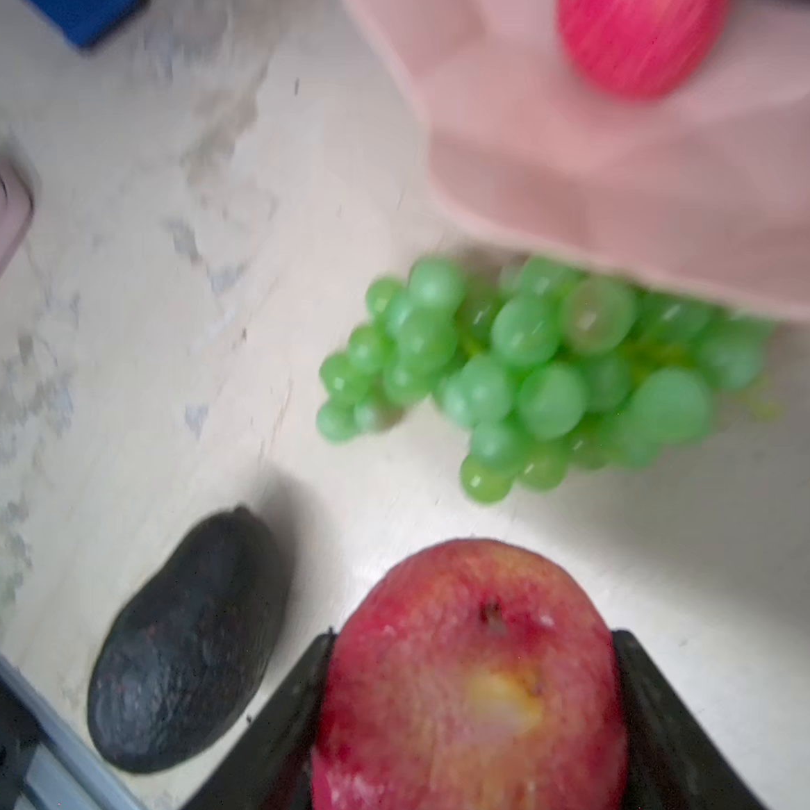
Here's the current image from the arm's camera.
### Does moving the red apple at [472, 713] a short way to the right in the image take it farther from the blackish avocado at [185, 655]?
yes

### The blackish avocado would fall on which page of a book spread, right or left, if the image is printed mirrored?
right

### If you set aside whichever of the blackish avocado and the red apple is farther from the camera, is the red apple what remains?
yes

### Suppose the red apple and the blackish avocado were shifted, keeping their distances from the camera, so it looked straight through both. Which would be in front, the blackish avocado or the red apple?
the red apple

